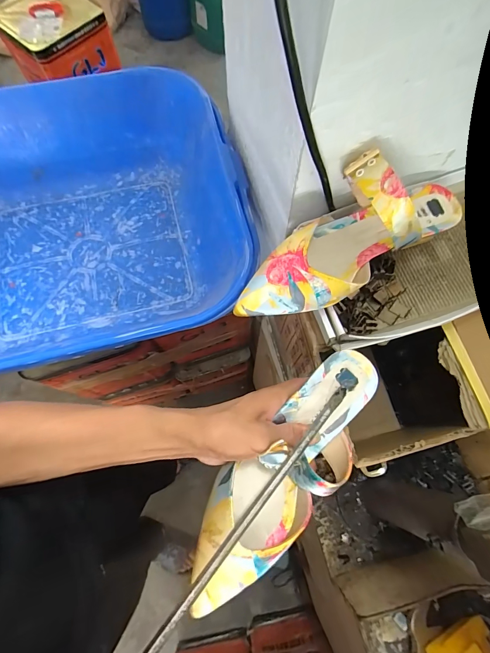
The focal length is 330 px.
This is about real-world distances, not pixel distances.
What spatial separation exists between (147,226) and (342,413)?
21.71 inches

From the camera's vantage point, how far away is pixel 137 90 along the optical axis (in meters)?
0.614

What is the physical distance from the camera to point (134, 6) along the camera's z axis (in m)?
1.851

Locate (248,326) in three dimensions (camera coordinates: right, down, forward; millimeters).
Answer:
(8, -1, 784)

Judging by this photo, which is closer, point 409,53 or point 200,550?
point 409,53

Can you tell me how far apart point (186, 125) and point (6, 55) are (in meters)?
2.038

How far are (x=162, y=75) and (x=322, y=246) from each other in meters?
0.494

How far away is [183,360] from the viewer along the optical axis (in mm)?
870

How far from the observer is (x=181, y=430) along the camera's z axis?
0.300 meters

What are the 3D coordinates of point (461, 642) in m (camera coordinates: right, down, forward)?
(0.271, 0.395, 0.410)

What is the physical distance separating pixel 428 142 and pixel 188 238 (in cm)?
46.1

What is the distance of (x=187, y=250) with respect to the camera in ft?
2.197

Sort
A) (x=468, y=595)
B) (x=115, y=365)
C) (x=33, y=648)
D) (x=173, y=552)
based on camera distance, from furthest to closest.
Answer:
(x=173, y=552) → (x=115, y=365) → (x=468, y=595) → (x=33, y=648)

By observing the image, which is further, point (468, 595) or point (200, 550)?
point (468, 595)

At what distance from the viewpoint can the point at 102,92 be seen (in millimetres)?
615

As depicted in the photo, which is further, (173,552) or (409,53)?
(173,552)

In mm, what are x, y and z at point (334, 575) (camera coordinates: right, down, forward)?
(158, 438, 577)

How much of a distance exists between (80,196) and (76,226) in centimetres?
7.5

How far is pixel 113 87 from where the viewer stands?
24.05 inches

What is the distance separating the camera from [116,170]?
2.357 feet

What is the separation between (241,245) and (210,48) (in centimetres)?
193.1

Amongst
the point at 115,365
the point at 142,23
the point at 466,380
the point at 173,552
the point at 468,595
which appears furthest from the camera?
the point at 142,23

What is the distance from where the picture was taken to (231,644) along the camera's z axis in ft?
3.063
